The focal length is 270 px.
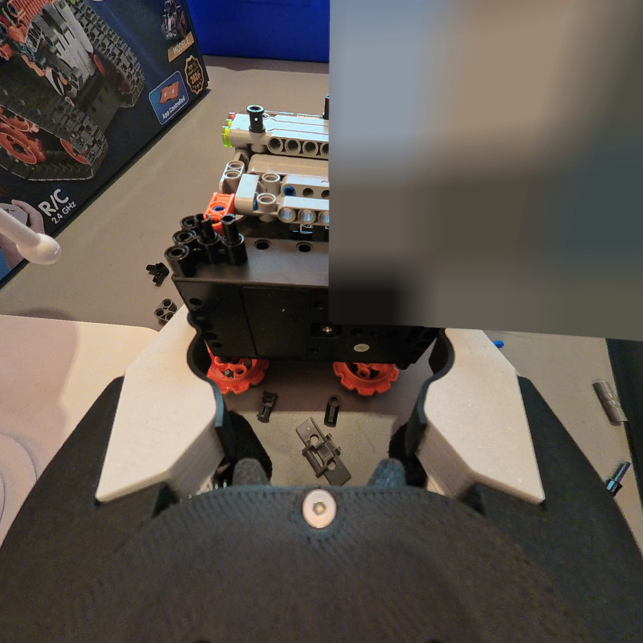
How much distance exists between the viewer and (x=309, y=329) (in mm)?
114

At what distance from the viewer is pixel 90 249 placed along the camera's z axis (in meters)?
0.21

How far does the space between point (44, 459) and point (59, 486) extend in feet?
0.45

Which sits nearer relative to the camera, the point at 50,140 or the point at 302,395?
the point at 302,395

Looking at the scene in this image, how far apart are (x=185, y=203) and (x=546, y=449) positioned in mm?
282

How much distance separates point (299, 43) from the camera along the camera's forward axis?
340mm

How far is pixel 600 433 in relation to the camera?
0.16m

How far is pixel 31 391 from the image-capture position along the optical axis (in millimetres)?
162

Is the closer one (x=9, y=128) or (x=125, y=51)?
(x=9, y=128)

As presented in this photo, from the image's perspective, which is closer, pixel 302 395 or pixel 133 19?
pixel 302 395

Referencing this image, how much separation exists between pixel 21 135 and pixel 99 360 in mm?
161

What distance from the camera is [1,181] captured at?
0.587 ft

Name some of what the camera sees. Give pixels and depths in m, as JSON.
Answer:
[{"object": "model", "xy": [69, 104], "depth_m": 0.200}, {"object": "black track link", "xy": [323, 452], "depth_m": 0.152}]

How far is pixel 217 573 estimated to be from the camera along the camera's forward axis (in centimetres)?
4.2

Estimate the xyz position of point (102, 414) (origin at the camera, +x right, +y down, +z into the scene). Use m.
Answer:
(-0.058, 0.024, 0.071)

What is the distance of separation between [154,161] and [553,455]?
348 millimetres

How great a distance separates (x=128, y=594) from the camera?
40 millimetres

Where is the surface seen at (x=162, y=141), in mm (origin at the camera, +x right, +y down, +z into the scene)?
(-164, -185, 277)
